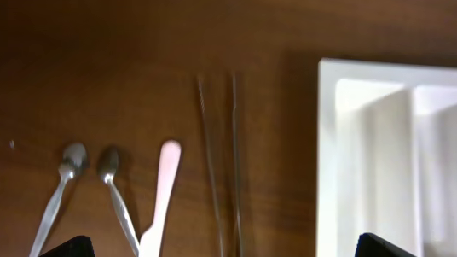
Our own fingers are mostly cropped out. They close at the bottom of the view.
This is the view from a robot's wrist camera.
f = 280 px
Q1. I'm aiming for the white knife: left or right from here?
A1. left

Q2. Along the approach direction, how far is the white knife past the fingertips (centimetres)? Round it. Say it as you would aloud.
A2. twenty-one centimetres

